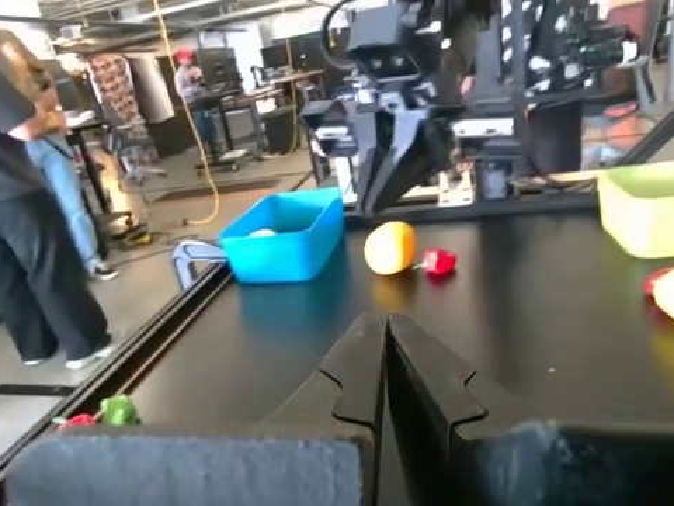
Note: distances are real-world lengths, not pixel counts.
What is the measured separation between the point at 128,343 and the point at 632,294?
0.475 meters

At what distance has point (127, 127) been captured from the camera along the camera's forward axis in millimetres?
4175

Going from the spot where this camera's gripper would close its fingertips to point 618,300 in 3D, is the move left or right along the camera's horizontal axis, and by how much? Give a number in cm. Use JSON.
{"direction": "right", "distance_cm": 23.6}

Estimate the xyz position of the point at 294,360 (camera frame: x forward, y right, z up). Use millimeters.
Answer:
(398, -37, -94)

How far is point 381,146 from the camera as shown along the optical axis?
0.338 m

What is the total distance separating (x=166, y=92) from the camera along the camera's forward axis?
4316 mm

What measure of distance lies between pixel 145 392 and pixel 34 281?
1828 millimetres

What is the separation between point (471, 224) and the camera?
617 mm

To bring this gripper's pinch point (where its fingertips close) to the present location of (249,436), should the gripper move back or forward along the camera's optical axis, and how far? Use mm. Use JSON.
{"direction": "back", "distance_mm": 74}

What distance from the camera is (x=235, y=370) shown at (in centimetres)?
40.0

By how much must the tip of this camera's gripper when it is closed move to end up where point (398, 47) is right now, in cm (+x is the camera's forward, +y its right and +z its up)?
(19.2, 2.8, 15.7)

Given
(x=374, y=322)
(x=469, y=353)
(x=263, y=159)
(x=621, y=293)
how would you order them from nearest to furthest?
(x=374, y=322) → (x=469, y=353) → (x=621, y=293) → (x=263, y=159)

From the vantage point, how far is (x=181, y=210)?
3.906m

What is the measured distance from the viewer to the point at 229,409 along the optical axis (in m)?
0.353

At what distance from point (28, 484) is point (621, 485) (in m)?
0.046

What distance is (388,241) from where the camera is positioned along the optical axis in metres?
0.503

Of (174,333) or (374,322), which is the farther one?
(174,333)

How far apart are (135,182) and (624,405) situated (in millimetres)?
4537

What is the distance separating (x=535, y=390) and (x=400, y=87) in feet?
0.772

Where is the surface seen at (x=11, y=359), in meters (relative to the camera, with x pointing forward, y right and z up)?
(2.200, -1.568, -0.512)

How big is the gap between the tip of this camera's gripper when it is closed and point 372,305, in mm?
355

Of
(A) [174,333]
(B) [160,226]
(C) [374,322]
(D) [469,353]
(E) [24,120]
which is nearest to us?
(C) [374,322]

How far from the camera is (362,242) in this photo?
2.031ft

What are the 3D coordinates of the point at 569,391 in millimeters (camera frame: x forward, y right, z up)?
(306, 159, -95)

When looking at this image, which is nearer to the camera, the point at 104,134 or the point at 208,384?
the point at 208,384

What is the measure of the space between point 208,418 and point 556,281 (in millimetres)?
340

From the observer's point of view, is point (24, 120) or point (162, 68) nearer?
point (24, 120)
